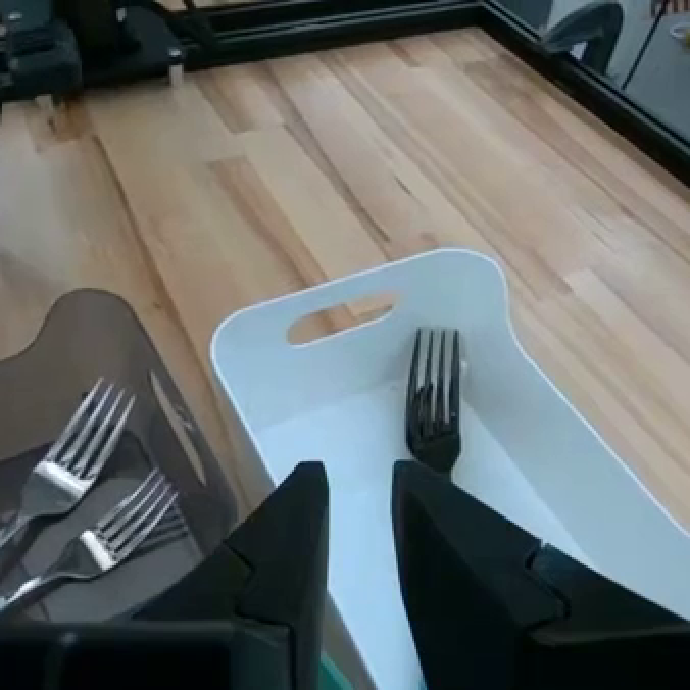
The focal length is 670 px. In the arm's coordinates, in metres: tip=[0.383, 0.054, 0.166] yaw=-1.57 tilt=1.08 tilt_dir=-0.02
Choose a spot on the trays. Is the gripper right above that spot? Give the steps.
Trays: at (554, 441)
Spot straight below the gripper: (333, 678)
Offset right in the image ≈ 0.103 m
Offset up in the image ≈ 0.112 m
Image right, in the arm's axes = (cos(yaw), sin(yaw)) = (cos(-1.57), sin(-1.57)) = (0.001, -1.000)
Image up, in the arm's axes = (-sin(yaw), cos(yaw)) = (1.000, 0.001)
Move = offset right × image right + offset up × image up = 0.103 × (0.001, -1.000) + 0.112 × (1.000, 0.001) = (0.112, -0.103) m
Target = tip + move = (0.383, 0.054) + (0.112, -0.103) = (0.495, -0.049) m
Distance to move = √(0.112² + (-0.103)²) = 0.152 m
Lined up (within 0.02 m)? 0.152 ≥ 0.02, so no
